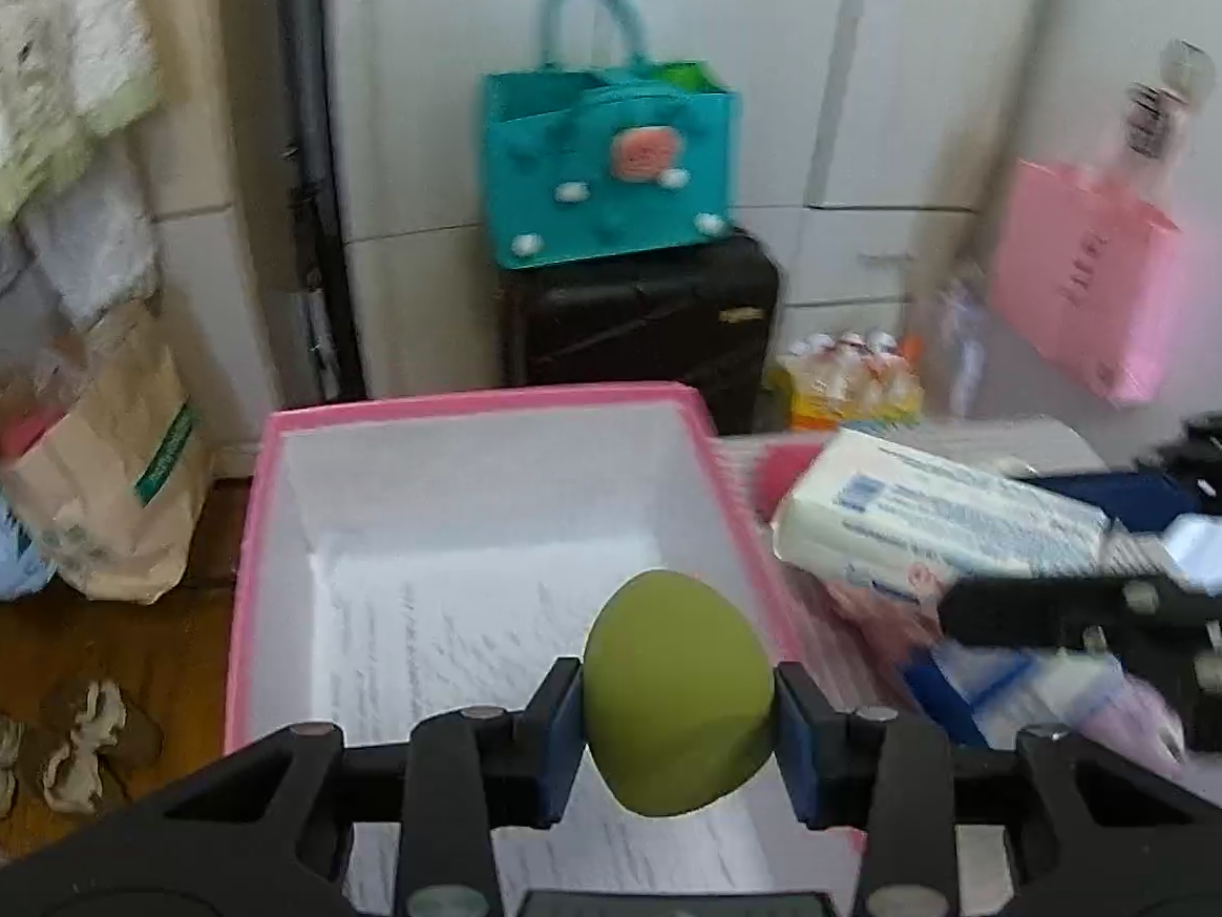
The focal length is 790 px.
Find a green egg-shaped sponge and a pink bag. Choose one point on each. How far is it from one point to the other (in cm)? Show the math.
Green egg-shaped sponge: at (676, 695), depth: about 13.6 cm
Pink bag: at (1083, 291), depth: about 97.3 cm
Gap across the image: about 66.5 cm
Depth gap = 97.3 - 13.6 = 83.7 cm
Total distance = sqrt(gap across the image^2 + depth gap^2) = sqrt(66.5^2 + 83.7^2) = 106.9 cm
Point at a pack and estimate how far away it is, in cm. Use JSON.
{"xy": [931, 517], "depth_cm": 18.2}
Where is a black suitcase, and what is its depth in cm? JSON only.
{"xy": [643, 317], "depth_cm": 94.0}
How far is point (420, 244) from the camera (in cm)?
100.3
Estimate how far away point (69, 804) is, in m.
0.787
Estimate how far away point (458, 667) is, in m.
0.376
